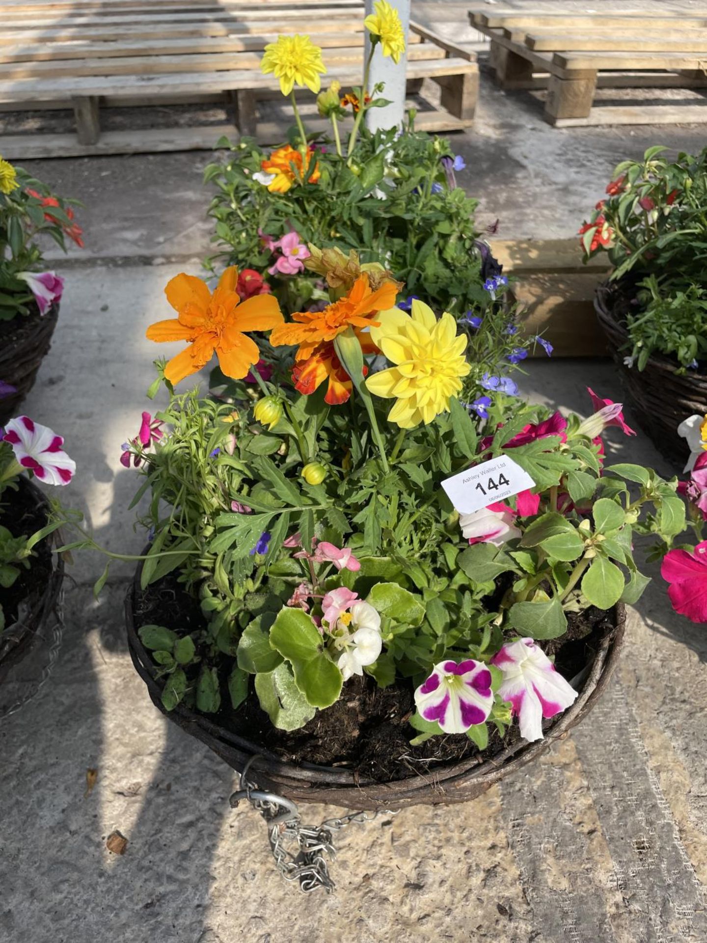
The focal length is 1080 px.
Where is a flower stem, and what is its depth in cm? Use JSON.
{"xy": [361, 103], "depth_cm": 100.5}
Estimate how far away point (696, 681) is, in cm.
87.8
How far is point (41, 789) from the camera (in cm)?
80.9
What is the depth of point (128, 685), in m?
0.881
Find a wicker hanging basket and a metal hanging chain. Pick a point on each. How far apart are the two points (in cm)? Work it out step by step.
Wicker hanging basket: at (348, 782), depth ≈ 68.9 cm
Metal hanging chain: at (295, 835), depth ≈ 76.6 cm
Offset in the image plane ≈ 7.0 cm
Depth offset = 76.6 − 68.9 = 7.7 cm
Straight-line distance = √(offset in the image plane² + depth offset²) = √(7.0² + 7.7²) = 10.4 cm
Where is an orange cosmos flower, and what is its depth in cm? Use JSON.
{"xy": [214, 325], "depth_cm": 62.3}
